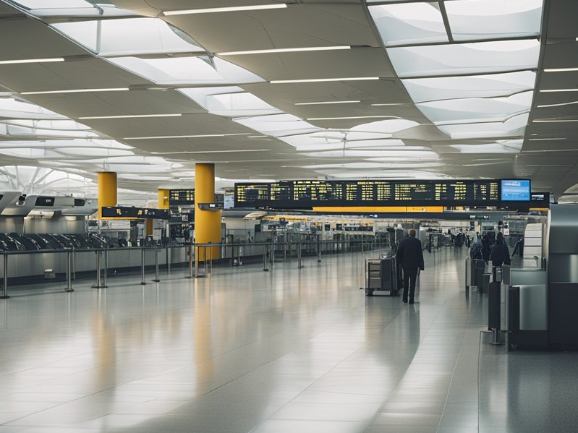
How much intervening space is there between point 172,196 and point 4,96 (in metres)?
33.0

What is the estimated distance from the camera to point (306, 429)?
5367 millimetres

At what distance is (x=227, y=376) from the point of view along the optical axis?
7599mm

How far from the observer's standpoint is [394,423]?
5.58m

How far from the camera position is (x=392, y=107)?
20104 millimetres

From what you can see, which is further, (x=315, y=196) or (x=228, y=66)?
(x=315, y=196)

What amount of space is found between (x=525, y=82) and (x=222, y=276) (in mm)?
13128

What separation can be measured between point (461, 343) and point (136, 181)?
146 ft

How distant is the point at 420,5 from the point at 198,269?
64.3 ft

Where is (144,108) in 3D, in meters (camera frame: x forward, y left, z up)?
(20.48, 3.86, 2.87)

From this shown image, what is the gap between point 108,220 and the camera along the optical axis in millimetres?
44587

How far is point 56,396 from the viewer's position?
6.56 metres

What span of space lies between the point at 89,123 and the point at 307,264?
16.8 m

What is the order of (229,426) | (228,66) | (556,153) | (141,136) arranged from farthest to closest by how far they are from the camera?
(556,153) → (141,136) → (228,66) → (229,426)

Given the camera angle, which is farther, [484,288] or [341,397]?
[484,288]

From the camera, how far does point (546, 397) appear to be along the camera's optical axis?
6630mm

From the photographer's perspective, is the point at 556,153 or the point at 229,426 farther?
the point at 556,153

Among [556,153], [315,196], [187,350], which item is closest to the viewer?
[187,350]

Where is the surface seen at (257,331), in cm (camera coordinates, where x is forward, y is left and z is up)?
(1142, 47, -171)

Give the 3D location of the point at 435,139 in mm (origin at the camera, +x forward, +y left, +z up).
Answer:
(27038, -5067, 2685)

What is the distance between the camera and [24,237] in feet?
78.3

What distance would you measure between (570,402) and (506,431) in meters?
1.35

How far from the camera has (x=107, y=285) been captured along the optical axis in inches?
843
